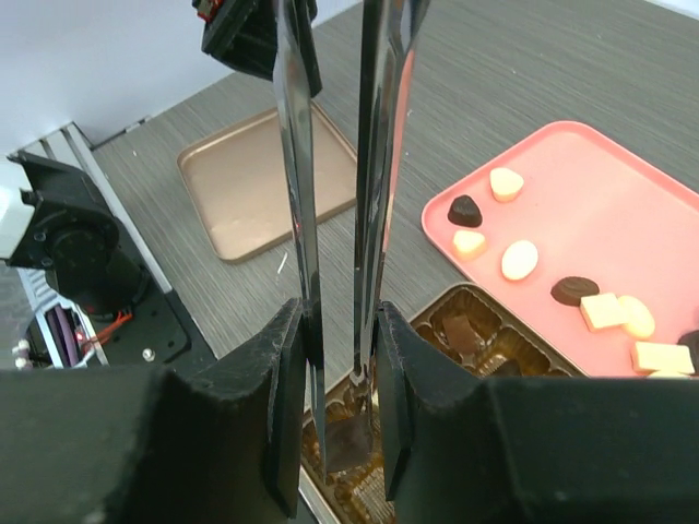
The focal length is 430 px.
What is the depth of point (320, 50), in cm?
60.0
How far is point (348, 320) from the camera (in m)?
0.384
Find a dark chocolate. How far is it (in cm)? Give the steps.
Location: (464, 213)
Endpoints: (449, 211), (480, 211)
Apparent span = 480 - 449 = 31 px
Real span: about 2.9 cm
Depth = focal length * real span / apparent span = 430 * 2.9 / 31 = 40.2 cm
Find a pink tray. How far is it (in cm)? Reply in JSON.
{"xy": [607, 218], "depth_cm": 39.9}
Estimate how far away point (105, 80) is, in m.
0.576
